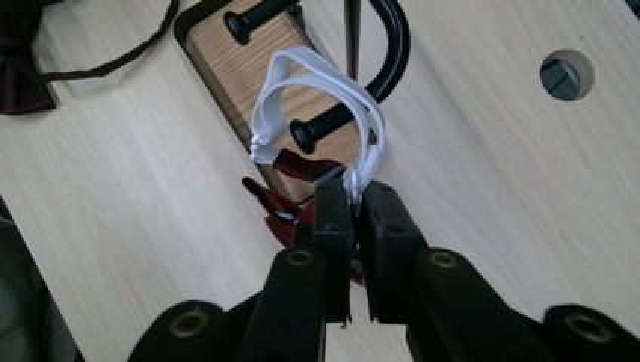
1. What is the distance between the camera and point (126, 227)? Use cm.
Estimated at 30.3 centimeters.
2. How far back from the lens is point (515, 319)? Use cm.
Maybe 5.3 centimeters.
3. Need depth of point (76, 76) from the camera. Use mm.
Roughly 294 millimeters.
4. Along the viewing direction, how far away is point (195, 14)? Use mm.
The depth is 296 millimeters.
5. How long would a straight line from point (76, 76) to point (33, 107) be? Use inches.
Roughly 2.1 inches in a straight line.
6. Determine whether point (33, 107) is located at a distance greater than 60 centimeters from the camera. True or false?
False
